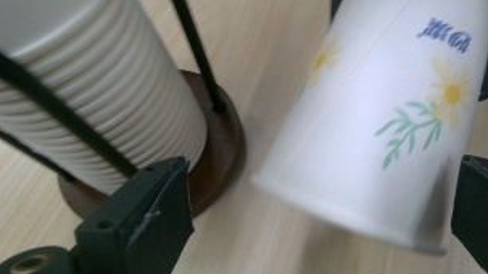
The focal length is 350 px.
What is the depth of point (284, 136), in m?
0.109
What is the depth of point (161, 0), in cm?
28.2
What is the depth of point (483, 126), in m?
0.203
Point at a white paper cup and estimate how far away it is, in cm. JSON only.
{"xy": [361, 165], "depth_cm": 9.2}
